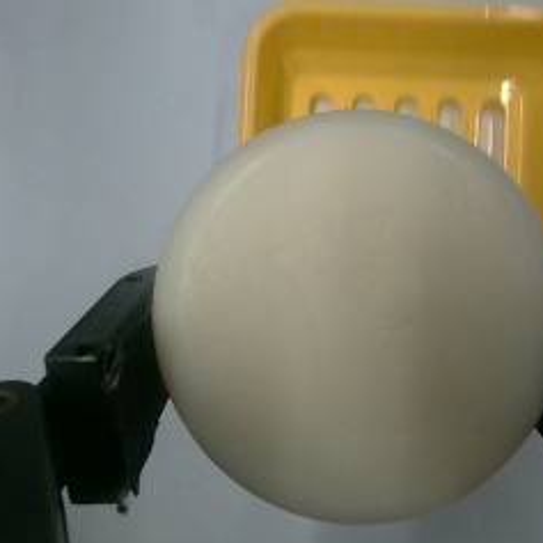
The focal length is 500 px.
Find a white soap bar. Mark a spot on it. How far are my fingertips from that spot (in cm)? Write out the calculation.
Where the fingertips would meet: at (331, 303), depth ≈ 11.2 cm
White soap bar: at (358, 315), depth ≈ 6.5 cm
Forward = object depth - fingertip depth = 6.5 - 11.2 = -4.7 cm
Right of the fingertips ≈ 0.0 cm
Down from the fingertips ≈ -0.1 cm
Total distance = sqrt(forward^2 + right^2 + down^2) = sqrt((-4.7)^2 + 0.0^2 + (-0.1)^2) = 4.7 cm
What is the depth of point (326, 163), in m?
0.07
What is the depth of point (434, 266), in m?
0.07
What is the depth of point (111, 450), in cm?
6.8
